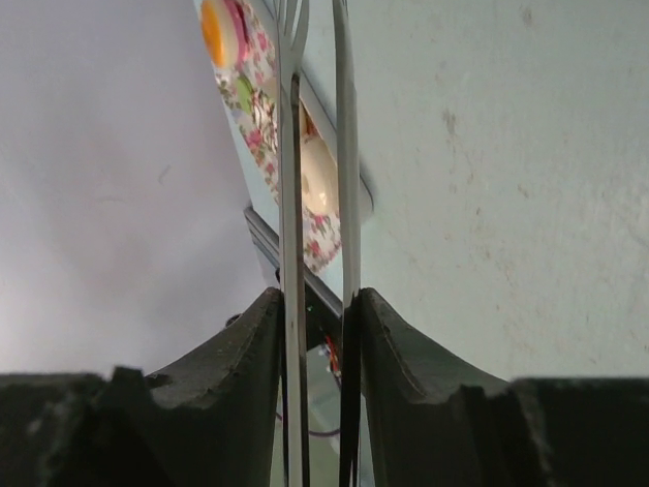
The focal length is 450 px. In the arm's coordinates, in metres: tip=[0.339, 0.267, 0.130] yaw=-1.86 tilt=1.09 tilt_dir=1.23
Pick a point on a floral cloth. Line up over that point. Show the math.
Floral cloth: pixel (249, 103)
Going straight down, the gripper lands at: (573, 180)
Offset right in the picture: about -0.376 m
Offset up in the picture: about -0.155 m (as if seen from straight overhead; perspective puts the point's pixel above the landing spot)
Picture right, in the arm's axes = (cos(yaw), sin(yaw)) = (cos(-1.86), sin(-1.86)) = (-0.285, -0.958)
Picture up, in the arm's axes = (-sin(yaw), cos(yaw)) = (0.958, -0.285)
Move = offset right * picture right + offset up * picture up = -0.376 * (-0.285, -0.958) + (-0.155) * (0.958, -0.285) = (-0.041, 0.404) m
New position = tip + move = (0.339, 0.267) + (-0.041, 0.404) = (0.298, 0.671) m
Distance to move = sqrt((-0.041)^2 + 0.404^2) = 0.406 m
Already lined up (within 0.02 m)? 0.406 >= 0.02, so no
